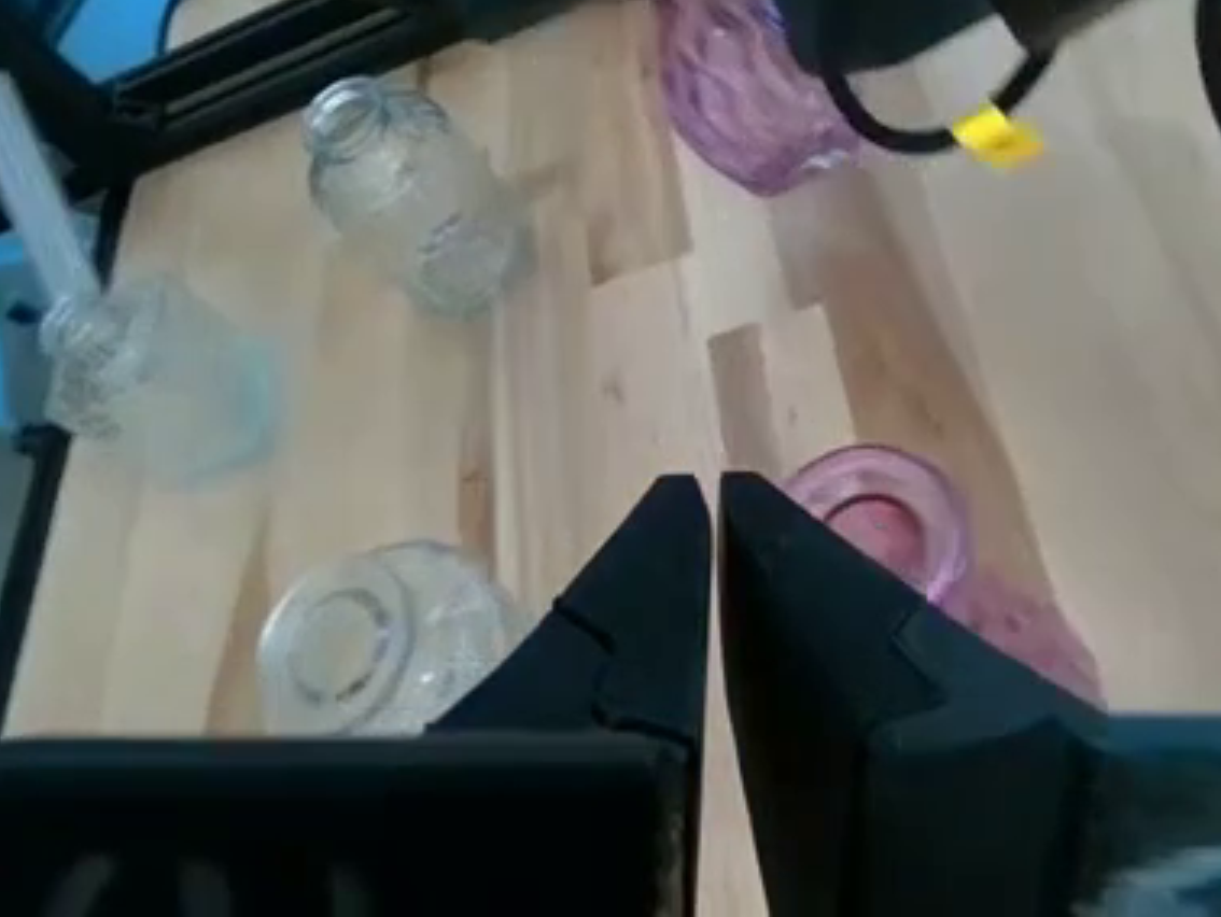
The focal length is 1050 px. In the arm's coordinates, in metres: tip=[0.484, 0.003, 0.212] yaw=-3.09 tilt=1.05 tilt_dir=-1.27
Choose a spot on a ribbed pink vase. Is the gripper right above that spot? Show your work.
Ribbed pink vase: at (760, 88)
Where the gripper would land: (987, 864)
Error right in the image: about -0.014 m
Error up in the image: about 0.202 m
Image right, in the arm's axes = (cos(yaw), sin(yaw)) = (cos(-3.09), sin(-3.09)) = (-0.999, -0.052)
Image up, in the arm's axes = (-sin(yaw), cos(yaw)) = (0.052, -0.999)
Move = error right * image right + error up * image up = -0.014 * (-0.999, -0.052) + 0.202 * (0.052, -0.999) = (0.024, -0.201) m
New position = tip + move = (0.484, 0.003) + (0.024, -0.201) = (0.508, -0.198) m
Length of the move = sqrt(0.024^2 + (-0.201)^2) = 0.202 m
Lined up (within 0.02 m)? 0.202 >= 0.02, so no
